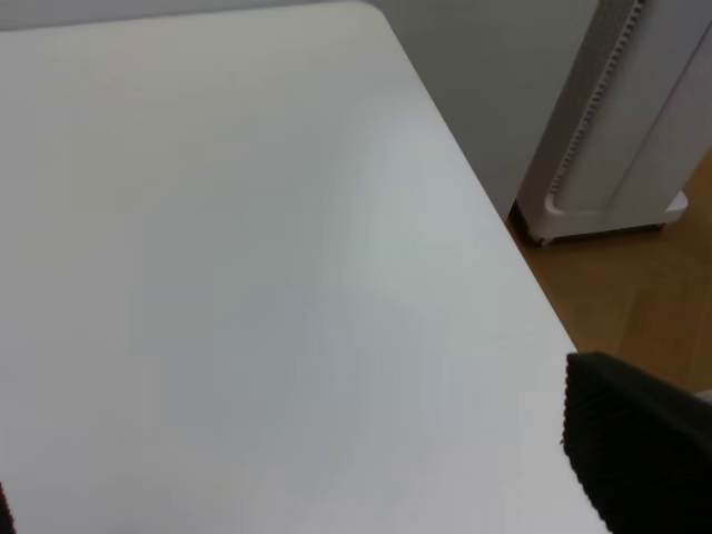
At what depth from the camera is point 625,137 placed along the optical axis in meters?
1.204

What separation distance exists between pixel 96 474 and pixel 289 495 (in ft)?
0.317

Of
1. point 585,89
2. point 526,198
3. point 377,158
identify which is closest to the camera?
point 377,158

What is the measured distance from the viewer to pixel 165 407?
0.361 meters

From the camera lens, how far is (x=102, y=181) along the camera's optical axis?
0.459 metres

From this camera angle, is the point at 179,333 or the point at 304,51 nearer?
the point at 179,333

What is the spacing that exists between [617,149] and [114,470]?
44.01 inches

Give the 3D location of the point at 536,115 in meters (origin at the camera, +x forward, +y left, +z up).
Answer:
(0.879, -0.239, 0.203)

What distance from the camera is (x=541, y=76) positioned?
0.822 m

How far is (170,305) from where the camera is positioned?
1.317 ft

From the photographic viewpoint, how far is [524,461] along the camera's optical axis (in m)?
0.355

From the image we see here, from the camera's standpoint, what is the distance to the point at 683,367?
1311mm

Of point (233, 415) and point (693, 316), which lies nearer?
point (233, 415)

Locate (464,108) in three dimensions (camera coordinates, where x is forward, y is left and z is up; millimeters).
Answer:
(825, -136, 200)

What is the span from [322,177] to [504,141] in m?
0.498

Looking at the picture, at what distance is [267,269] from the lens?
422mm

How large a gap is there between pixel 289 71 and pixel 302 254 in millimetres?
191

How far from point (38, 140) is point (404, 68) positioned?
0.288m

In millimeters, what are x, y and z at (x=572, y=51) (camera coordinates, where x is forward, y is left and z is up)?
(802, -260, 260)

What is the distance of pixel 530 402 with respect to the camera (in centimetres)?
37.6

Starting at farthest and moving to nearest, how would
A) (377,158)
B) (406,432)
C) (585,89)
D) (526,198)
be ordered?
(526,198) > (585,89) > (377,158) > (406,432)

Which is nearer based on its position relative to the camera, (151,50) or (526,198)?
(151,50)

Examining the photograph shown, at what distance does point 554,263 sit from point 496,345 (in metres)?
1.114
